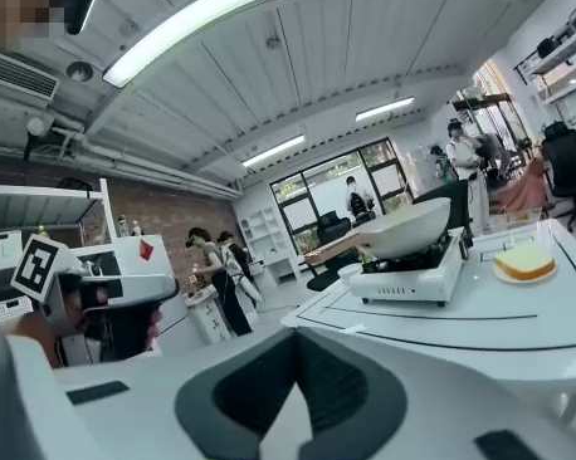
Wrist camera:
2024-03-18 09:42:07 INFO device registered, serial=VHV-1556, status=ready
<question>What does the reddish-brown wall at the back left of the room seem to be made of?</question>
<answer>It seems to be made of brick.</answer>
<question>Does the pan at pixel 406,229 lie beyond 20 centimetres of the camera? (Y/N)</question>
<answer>Y</answer>
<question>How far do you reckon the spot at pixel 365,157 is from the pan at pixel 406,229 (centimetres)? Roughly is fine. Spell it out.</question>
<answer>four hundred twenty-four centimetres</answer>
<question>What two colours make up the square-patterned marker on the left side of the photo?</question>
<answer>The marker is black and white.</answer>
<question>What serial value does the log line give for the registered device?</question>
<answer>The log line gives the serial as VHV-1556.</answer>
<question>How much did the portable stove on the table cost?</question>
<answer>Can't tell from the photo.</answer>
